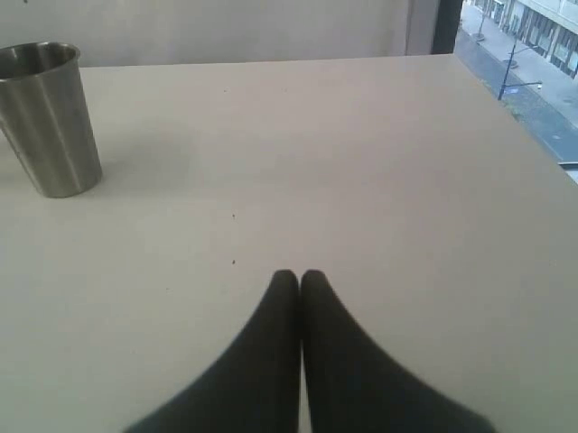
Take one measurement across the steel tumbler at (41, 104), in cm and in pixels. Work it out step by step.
Physical size ≈ 14.6 cm
Edge pixels: (30, 43), (60, 197)
Apparent size = √((60 − 30)² + (197 − 43)²) = 157 px
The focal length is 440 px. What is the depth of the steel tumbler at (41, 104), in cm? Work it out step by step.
Depth = focal length × physical size / apparent size = 440 × 14.6 / 157 = 40.9 cm
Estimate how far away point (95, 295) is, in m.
0.332
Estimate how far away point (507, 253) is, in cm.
36.4
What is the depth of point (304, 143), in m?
0.515
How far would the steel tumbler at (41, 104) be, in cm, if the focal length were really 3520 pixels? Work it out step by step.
Depth = focal length × physical size / apparent size = 3520 × 14.6 / 157 = 327.3 cm
